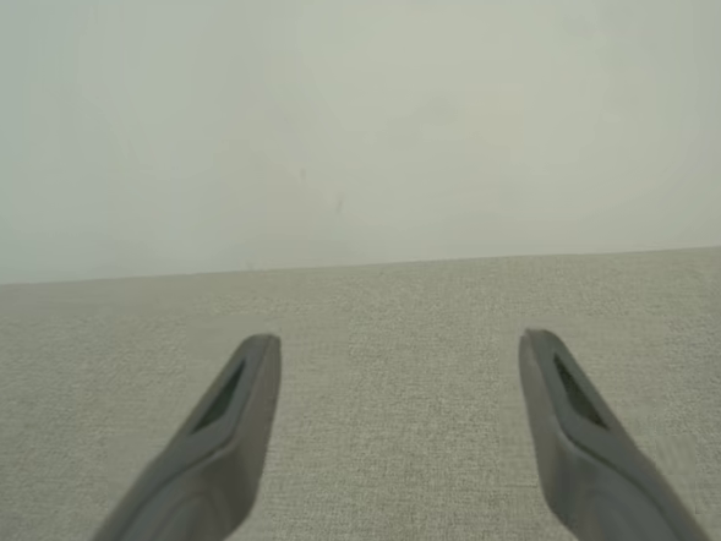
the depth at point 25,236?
around 0.727 meters
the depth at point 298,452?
around 0.267 meters
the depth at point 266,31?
around 0.588 meters
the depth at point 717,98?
around 0.531 meters
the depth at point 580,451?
around 0.077 meters
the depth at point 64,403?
around 0.332 meters
